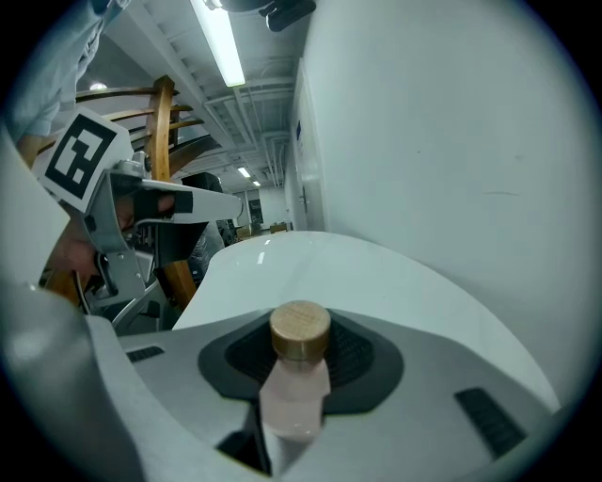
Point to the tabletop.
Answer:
(310, 265)

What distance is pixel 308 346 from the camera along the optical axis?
7.0cm

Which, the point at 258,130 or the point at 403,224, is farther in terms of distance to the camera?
the point at 258,130

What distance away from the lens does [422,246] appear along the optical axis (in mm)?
248

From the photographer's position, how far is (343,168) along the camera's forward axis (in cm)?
57.8

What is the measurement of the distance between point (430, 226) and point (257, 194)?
339.9 centimetres

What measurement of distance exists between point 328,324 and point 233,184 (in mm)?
3587

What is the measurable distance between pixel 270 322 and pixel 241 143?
2270 mm

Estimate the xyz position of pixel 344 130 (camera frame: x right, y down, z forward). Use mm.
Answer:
(179, -460, 497)

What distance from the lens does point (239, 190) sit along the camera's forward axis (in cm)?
310.0

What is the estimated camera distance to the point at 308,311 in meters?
0.086

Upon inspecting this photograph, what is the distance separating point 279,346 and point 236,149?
7.876 feet

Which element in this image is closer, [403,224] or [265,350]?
[265,350]

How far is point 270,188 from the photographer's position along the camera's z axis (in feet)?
10.498

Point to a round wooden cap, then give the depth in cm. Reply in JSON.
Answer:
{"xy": [299, 330], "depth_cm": 7.4}

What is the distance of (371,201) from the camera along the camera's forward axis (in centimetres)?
42.7

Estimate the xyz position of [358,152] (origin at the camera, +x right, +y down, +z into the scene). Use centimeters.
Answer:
(20.2, -31.4, 44.1)

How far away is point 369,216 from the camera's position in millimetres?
449

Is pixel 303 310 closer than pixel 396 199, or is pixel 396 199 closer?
pixel 303 310
